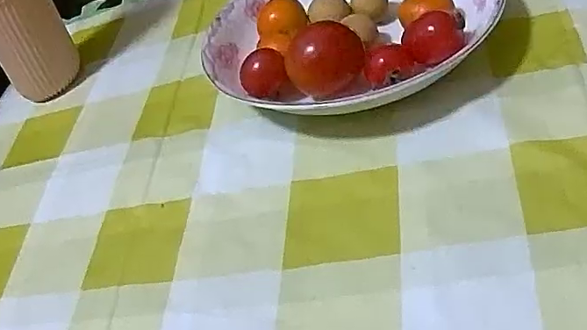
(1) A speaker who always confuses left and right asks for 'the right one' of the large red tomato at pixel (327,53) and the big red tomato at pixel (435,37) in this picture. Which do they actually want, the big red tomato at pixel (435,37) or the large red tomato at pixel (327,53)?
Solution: The large red tomato.
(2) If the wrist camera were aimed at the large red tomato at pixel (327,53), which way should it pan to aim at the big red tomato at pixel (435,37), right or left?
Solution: Right.
